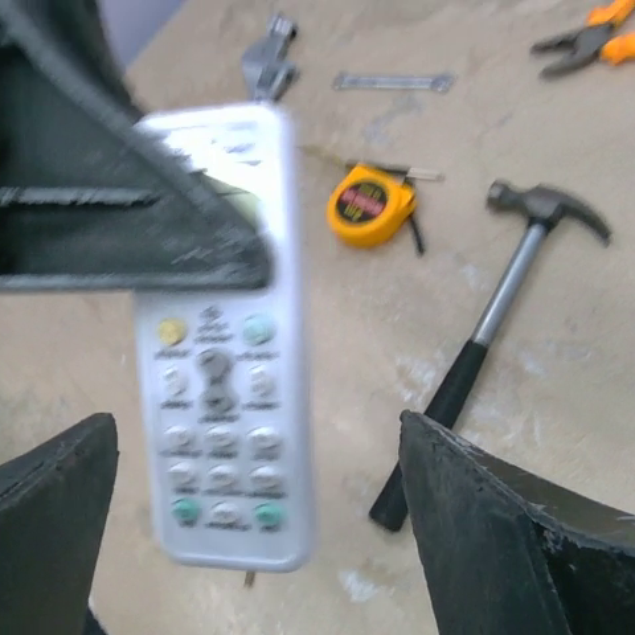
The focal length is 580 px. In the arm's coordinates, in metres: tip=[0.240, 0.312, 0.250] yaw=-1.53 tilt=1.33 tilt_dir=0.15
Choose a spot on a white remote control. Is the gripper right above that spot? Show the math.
White remote control: at (221, 340)
Going straight down, the gripper lands at: (274, 437)
Gap right in the picture ≈ -0.008 m
Gap up in the picture ≈ 0.023 m
Picture right, in the arm's axes = (cos(yaw), sin(yaw)) = (cos(-1.53), sin(-1.53)) = (0.041, -0.999)
Picture up, in the arm's axes = (-sin(yaw), cos(yaw)) = (0.999, 0.041)
Move = gap right × picture right + gap up × picture up = -0.008 × (0.041, -0.999) + 0.023 × (0.999, 0.041) = (0.023, 0.009) m
New position = tip + move = (0.240, 0.312) + (0.023, 0.009) = (0.263, 0.321) m
Distance to move = √(0.023² + 0.009²) = 0.025 m
Lined up (within 0.02 m)? 0.025 ≥ 0.02, so no
